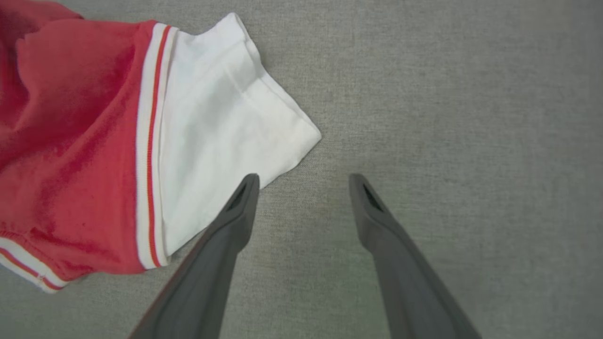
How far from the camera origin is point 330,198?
0.477ft

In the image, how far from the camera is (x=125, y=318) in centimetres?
15.6

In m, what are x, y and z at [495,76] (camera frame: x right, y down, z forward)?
(0.128, -0.059, 0.146)

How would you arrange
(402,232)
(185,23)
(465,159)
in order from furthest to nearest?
(185,23) > (465,159) > (402,232)

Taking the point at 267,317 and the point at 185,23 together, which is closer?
the point at 267,317

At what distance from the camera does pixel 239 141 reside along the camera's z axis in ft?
0.503

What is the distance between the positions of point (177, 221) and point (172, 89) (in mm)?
91

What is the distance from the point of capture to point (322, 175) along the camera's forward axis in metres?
0.147

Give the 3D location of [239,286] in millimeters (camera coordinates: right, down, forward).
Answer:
(-39, 76, 147)

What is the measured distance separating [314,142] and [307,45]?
0.070 meters

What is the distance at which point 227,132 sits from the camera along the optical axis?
15.5 cm

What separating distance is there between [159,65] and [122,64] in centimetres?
2.4

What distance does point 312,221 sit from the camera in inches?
5.72

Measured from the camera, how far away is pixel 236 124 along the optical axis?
0.509 feet

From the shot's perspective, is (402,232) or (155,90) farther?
(155,90)

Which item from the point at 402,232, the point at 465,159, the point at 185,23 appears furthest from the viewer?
the point at 185,23

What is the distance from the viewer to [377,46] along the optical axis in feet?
0.513

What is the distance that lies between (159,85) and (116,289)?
147 millimetres

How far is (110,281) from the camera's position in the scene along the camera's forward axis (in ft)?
0.515

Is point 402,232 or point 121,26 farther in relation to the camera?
point 121,26

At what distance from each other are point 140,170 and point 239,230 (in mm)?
113

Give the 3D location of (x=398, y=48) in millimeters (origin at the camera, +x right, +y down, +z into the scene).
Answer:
(67, -81, 155)

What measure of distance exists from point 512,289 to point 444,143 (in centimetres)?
9.7
